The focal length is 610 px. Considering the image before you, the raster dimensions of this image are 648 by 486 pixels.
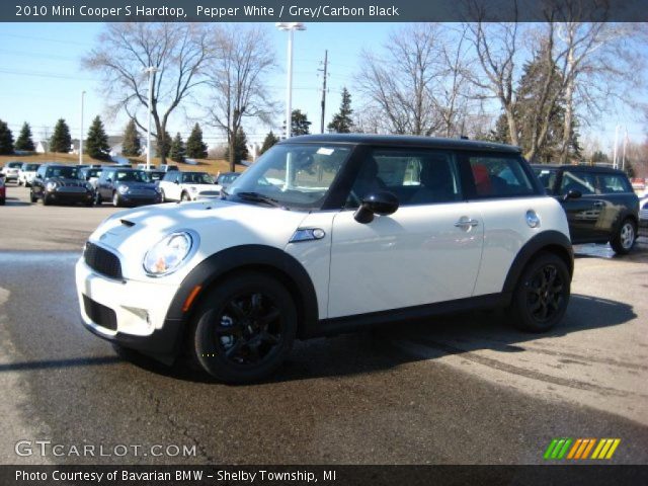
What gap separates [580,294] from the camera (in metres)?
8.05

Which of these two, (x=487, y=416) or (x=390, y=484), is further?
(x=487, y=416)

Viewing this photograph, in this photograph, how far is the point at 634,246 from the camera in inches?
574

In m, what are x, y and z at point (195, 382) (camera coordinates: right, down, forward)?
(-0.88, 0.96, 4.20)

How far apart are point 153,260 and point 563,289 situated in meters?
4.10

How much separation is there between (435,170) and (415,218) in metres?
0.58

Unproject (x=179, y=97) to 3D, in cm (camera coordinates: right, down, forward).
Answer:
(-1389, -1399, 5872)

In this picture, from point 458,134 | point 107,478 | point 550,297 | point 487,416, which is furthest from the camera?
point 458,134

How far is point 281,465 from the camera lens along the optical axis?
3.16m

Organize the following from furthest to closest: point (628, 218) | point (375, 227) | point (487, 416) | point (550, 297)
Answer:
point (628, 218) > point (550, 297) > point (375, 227) > point (487, 416)

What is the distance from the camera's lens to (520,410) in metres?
4.02

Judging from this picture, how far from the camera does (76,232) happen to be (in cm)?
1345

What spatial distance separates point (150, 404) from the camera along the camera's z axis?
3.81 metres

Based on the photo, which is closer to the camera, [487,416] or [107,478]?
[107,478]

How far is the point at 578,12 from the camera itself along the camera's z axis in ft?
93.4

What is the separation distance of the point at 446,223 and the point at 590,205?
828 cm

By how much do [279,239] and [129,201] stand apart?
68.8ft

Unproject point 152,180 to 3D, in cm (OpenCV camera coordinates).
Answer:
(-722, -262, 2566)

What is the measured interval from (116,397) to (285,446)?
1.24 metres

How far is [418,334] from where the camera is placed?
5801 mm

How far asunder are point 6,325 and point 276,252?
2.92 m

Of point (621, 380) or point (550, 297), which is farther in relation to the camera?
point (550, 297)

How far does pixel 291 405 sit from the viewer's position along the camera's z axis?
3.89 m
